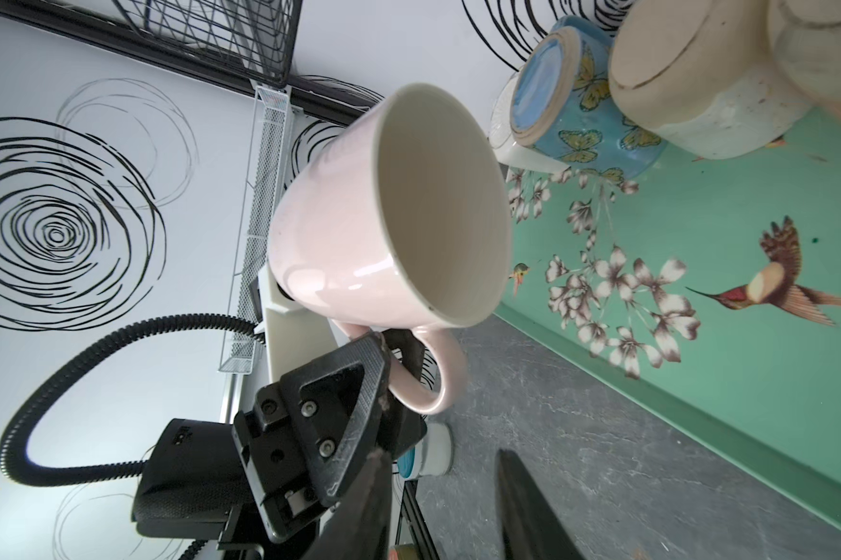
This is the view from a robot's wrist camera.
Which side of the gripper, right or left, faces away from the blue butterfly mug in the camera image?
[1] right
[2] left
[2] left

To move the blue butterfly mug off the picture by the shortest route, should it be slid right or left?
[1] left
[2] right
[2] right

